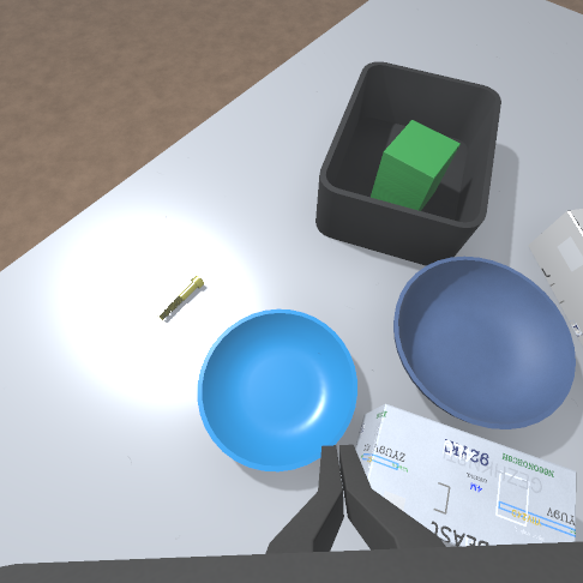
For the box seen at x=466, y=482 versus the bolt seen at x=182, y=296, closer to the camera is the box.
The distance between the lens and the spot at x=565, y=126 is 14 inches.
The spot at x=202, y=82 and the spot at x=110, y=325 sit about 59 inches from each other.
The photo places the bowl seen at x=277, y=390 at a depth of 9 inches.
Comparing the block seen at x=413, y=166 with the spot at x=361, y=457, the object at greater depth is the block seen at x=413, y=166.
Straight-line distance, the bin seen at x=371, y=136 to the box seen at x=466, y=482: 12 inches.
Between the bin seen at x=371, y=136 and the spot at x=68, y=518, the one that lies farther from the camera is the bin seen at x=371, y=136.
